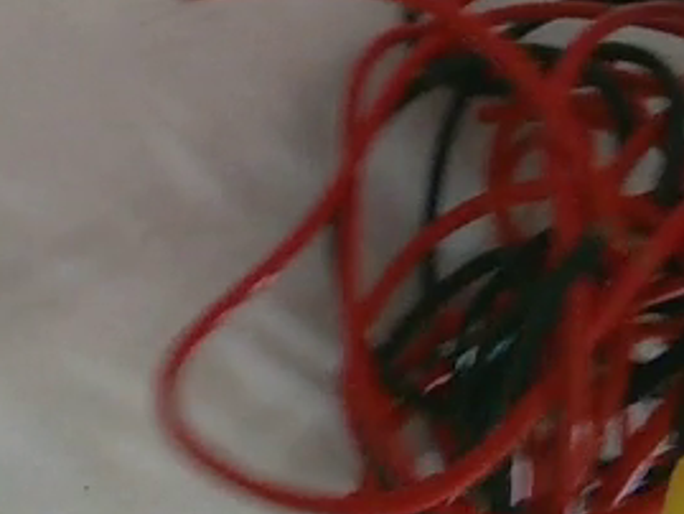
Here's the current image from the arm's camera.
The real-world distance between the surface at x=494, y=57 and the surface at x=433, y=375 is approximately 58mm.
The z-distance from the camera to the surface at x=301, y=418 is 188mm.
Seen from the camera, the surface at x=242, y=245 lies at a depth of 183mm.
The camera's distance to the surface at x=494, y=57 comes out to 173mm.
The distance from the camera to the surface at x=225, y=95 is 181mm.
